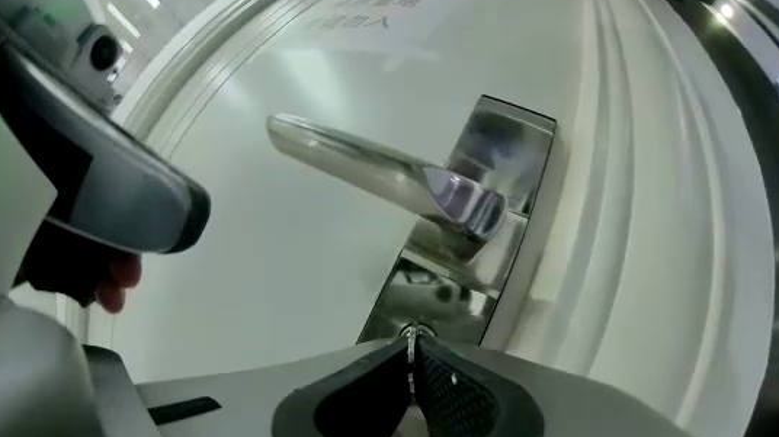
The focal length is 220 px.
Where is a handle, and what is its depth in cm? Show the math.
Position in the image: (371, 169)
Edges: (373, 194), (394, 149)
Span in pixels = √((394 - 373)² + (194 - 149)²) = 50 px
Actual span ≈ 2.2 cm
Distance = focal length · actual span / span in pixels = 220 · 2.2 / 50 = 9.7 cm
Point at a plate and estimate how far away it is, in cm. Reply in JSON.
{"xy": [518, 141], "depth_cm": 15.5}
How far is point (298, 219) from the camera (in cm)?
17.0
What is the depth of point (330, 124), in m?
0.195
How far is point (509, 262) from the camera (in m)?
0.129
